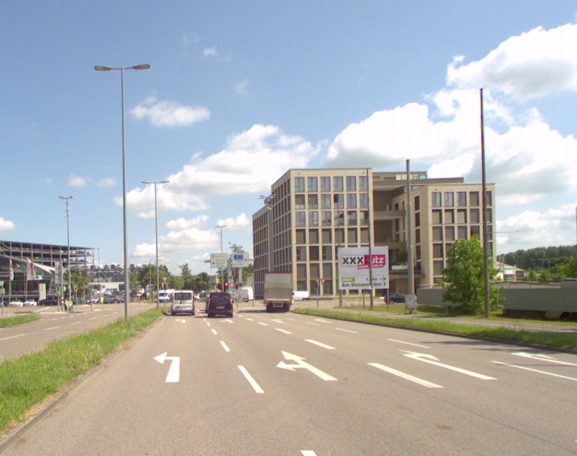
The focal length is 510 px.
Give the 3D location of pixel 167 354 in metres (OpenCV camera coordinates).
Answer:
(-3.18, 3.24, 12.64)

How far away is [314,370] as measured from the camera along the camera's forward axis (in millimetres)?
10295

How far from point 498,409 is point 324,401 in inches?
85.2

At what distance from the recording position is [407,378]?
9667 mm

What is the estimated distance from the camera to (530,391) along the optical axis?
8.78 m

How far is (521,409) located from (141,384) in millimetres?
5563

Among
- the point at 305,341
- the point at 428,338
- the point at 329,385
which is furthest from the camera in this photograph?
the point at 428,338

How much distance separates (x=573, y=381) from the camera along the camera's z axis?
9.84m

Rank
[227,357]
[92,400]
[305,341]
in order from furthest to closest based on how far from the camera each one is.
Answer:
[305,341] > [227,357] > [92,400]

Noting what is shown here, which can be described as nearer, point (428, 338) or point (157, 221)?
point (428, 338)

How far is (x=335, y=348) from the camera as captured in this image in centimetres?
1436

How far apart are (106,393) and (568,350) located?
39.6 feet

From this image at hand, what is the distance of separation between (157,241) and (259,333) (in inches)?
1150

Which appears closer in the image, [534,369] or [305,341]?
[534,369]

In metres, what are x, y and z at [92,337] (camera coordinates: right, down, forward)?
(-6.23, 3.36, 14.95)

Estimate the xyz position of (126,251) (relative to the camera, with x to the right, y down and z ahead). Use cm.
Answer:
(-766, 99, 2292)

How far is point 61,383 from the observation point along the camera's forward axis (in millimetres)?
6992

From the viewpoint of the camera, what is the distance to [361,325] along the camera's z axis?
26.2 meters

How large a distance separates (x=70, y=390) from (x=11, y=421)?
2417 millimetres

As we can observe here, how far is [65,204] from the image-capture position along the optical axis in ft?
197

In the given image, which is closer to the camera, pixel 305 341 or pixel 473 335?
pixel 305 341

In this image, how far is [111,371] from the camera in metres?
9.76

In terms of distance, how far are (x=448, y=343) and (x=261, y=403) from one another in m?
10.4
